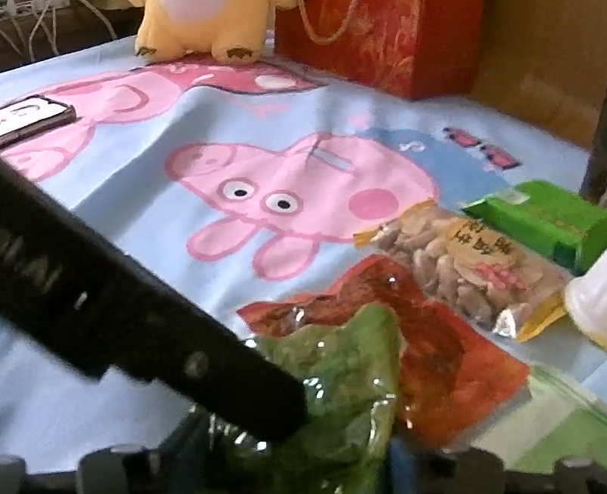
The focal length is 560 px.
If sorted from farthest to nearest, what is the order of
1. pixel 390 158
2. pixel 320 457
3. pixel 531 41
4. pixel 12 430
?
pixel 531 41 → pixel 390 158 → pixel 12 430 → pixel 320 457

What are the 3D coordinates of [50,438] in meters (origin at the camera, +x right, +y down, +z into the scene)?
(-0.081, 0.060, 0.159)

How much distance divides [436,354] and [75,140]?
298mm

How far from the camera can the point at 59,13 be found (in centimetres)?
77.5

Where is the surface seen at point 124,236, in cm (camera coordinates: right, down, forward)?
(-8.6, -0.6, 26.3)

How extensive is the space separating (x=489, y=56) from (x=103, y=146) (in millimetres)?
389

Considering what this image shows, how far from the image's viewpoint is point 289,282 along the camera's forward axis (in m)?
0.235

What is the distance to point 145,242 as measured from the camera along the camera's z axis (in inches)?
10.15

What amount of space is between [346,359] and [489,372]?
0.076 meters

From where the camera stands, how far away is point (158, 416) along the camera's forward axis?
0.171m

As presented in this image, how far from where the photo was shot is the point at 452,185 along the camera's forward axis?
33.0cm

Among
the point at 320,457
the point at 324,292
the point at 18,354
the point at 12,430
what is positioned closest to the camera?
the point at 320,457

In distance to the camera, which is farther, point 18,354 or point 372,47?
point 372,47

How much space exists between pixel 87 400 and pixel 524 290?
0.168m

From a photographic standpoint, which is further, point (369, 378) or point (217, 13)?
point (217, 13)

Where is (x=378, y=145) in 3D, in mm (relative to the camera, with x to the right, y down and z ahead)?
(51, -69, 375)

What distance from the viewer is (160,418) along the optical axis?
171mm

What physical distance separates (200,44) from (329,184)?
0.330 metres

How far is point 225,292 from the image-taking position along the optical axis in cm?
22.7

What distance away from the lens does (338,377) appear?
13.6 centimetres

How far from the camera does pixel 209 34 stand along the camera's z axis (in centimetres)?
55.5

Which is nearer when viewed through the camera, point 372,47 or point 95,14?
point 372,47

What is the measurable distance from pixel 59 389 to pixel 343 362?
103 mm
